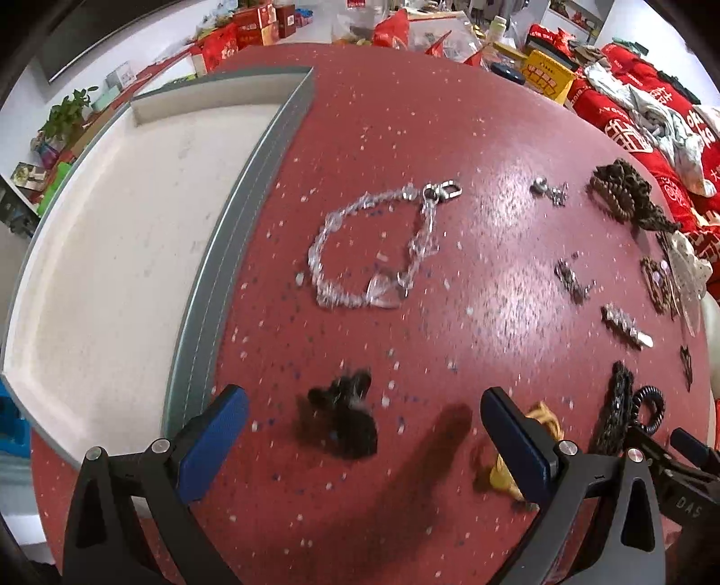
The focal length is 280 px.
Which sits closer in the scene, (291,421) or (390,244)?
(291,421)

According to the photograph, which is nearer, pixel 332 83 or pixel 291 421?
pixel 291 421

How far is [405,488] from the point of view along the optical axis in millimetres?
103

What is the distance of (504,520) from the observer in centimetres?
9.6

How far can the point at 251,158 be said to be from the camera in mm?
112

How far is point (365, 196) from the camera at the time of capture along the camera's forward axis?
0.497 feet

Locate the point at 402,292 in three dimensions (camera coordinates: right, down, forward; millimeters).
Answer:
(19, -8, 133)

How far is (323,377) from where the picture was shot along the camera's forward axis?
0.118 m

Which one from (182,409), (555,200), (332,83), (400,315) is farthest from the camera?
(332,83)

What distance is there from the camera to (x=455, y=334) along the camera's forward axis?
0.128 m

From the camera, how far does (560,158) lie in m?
0.196

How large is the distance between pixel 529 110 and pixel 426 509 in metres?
0.390

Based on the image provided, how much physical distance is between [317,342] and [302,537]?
0.093m

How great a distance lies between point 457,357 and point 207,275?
11.5 cm

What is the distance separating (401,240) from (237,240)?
8.3cm

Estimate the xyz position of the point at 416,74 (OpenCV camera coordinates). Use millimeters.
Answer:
(60, -260, 224)

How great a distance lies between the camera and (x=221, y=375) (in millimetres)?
114
